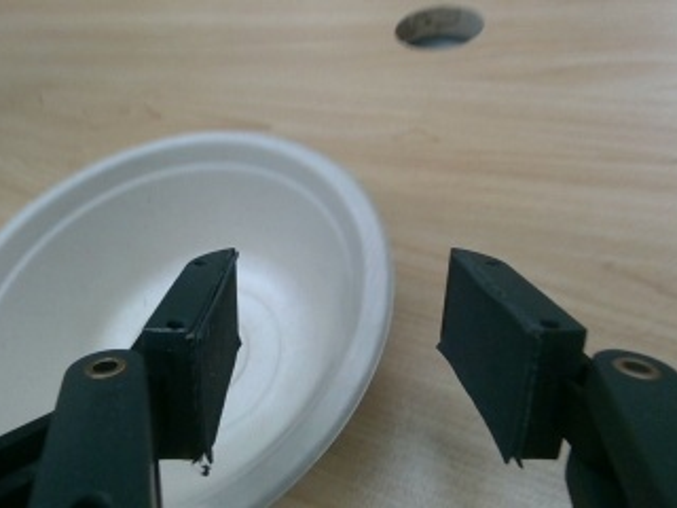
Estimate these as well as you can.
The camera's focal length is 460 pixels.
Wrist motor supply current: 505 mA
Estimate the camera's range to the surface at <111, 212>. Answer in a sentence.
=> The estimated depth of the surface at <111, 212> from the camera is 16.5 centimeters.
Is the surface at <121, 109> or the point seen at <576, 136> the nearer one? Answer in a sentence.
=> Between the surface at <121, 109> and the point seen at <576, 136>, the one more in the foreground is the point seen at <576, 136>.
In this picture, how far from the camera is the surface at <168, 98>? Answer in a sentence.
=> The range from the camera to the surface at <168, 98> is 27.0 centimeters.
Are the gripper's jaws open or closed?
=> Open
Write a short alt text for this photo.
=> A robot gripper's two dark fingers reach over a pale round bowl on a light wood-grain surface.
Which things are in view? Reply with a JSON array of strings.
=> ["white bowl", "black gripper fingers", "wood-grain surface", "round hole in the surface"]
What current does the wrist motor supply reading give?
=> 505 mA
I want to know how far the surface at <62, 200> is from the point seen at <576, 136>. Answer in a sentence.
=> The actual distance between the surface at <62, 200> and the point seen at <576, 136> is close to 20.7 centimeters.
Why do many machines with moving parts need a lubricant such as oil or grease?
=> A lubricant reduces friction and wear between parts that rub against each other.
